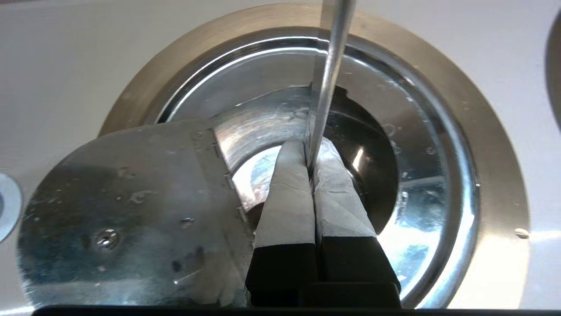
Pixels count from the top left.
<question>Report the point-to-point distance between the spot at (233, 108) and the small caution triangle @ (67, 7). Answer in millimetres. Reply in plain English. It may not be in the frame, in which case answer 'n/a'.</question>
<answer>n/a</answer>
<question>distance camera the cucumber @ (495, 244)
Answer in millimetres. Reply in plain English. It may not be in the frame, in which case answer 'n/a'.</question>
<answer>n/a</answer>
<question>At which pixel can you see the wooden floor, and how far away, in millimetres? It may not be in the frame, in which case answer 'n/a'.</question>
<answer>n/a</answer>
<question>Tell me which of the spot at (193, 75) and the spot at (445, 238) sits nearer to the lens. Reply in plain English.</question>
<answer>The spot at (445, 238), I think.</answer>
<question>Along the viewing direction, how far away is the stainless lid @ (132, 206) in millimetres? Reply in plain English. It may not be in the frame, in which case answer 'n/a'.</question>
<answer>Estimated at 168 millimeters.</answer>
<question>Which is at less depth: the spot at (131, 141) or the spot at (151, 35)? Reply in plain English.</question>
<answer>The spot at (131, 141), I think.</answer>
